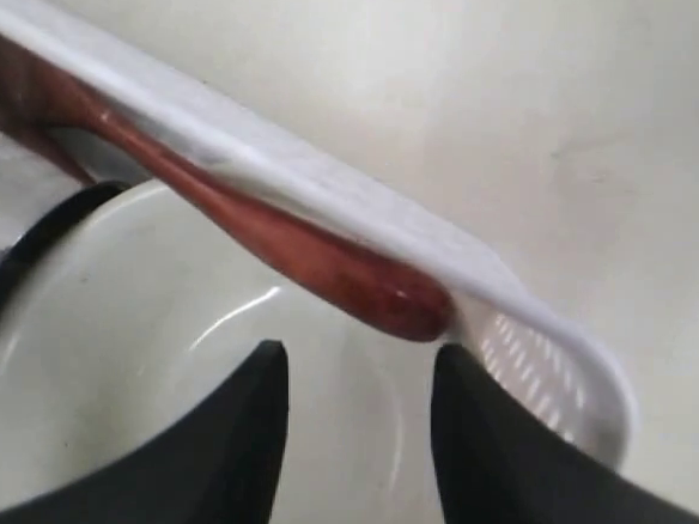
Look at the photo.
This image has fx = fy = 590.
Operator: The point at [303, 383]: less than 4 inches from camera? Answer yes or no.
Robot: no
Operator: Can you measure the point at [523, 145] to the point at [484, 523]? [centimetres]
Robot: About 11.7 centimetres, straight-line.
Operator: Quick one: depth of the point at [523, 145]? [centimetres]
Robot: I'd say 17.1 centimetres.
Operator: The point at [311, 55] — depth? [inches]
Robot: I'd say 6.9 inches.
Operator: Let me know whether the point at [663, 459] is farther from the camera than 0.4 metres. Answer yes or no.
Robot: no
